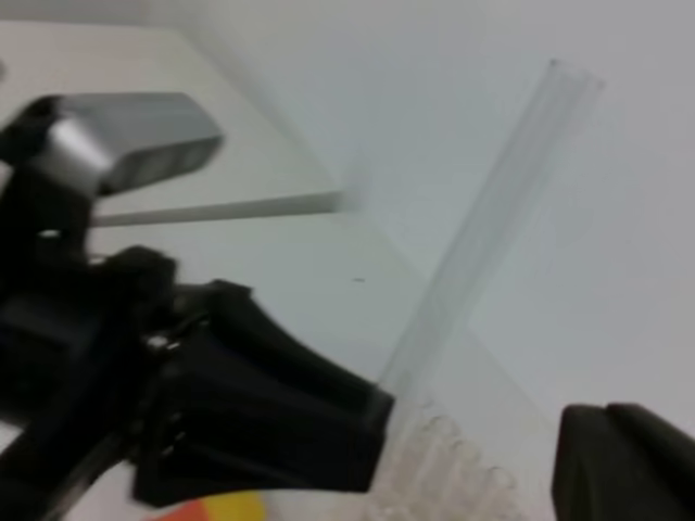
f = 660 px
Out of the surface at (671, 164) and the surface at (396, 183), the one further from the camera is the surface at (396, 183).
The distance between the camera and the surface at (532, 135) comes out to 0.564 m.
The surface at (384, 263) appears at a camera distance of 0.732 m.
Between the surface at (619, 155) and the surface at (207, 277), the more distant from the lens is the surface at (207, 277).
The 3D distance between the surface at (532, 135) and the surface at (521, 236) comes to 0.088 m.
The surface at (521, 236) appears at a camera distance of 0.591 m.
